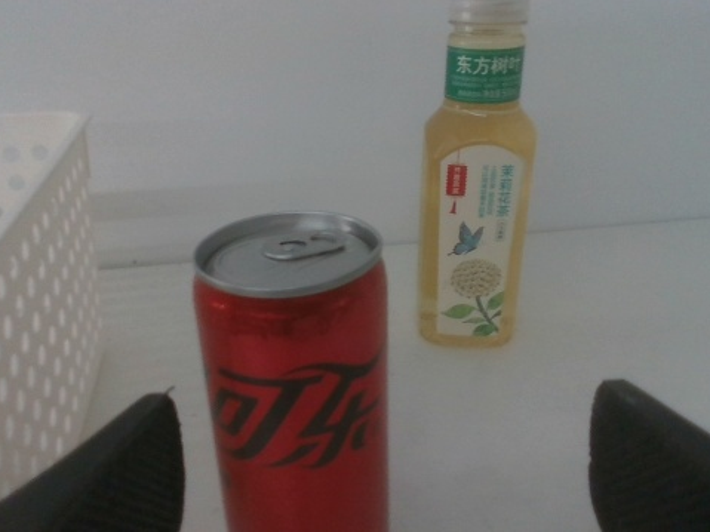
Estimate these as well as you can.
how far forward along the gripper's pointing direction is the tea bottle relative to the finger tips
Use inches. Approximately 9.4 inches
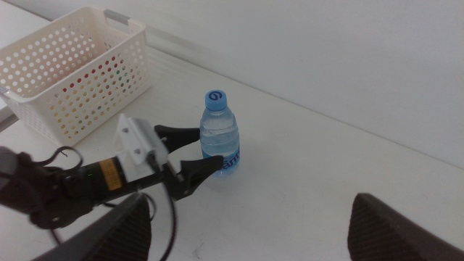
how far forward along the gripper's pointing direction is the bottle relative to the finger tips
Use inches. Approximately 14.4 inches
